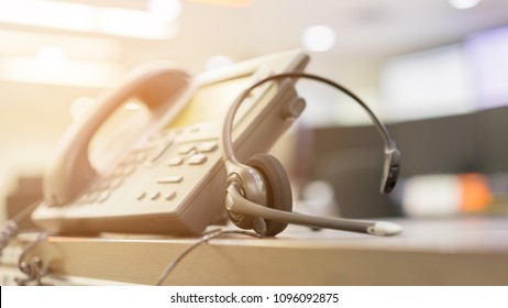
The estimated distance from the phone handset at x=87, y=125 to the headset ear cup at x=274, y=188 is 33.9 centimeters.
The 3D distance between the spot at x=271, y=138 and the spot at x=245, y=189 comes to 14.1 centimeters.
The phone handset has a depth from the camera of 101.9 centimeters.
